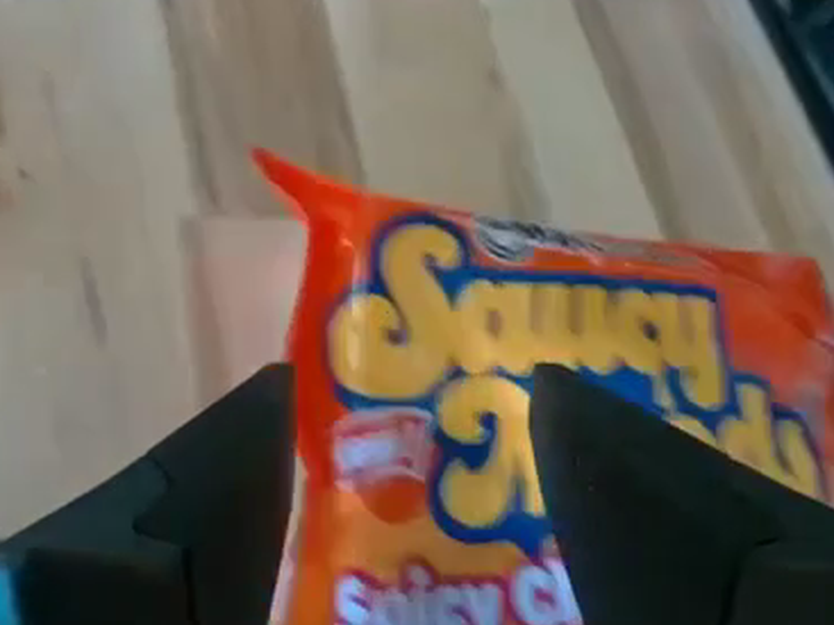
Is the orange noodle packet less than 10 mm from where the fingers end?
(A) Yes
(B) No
(B)
